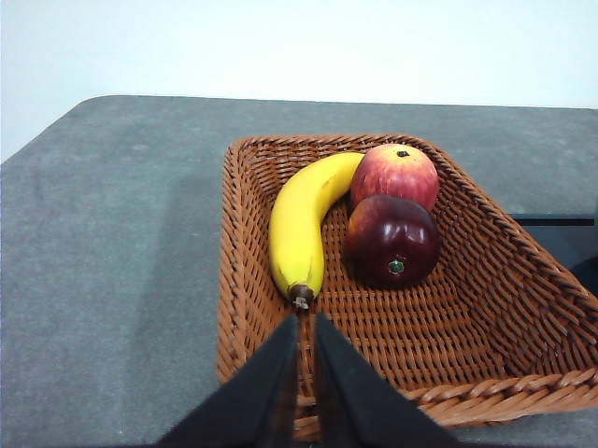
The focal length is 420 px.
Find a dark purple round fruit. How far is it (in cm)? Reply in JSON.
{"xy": [392, 239], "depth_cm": 27.4}
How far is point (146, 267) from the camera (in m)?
0.326
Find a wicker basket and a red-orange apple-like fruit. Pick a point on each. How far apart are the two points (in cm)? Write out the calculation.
Wicker basket: at (486, 281), depth ≈ 28.1 cm
Red-orange apple-like fruit: at (397, 174), depth ≈ 32.1 cm
Difference in the image plane ≈ 9.1 cm
Depth difference = 32.1 - 28.1 = 4.0 cm
Straight-line distance = √(difference in the image plane² + depth difference²) = √(9.1² + 4.0²) = 9.9 cm
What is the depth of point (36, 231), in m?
0.358
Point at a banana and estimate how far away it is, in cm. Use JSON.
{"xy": [301, 225], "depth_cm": 28.9}
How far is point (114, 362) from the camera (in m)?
0.251
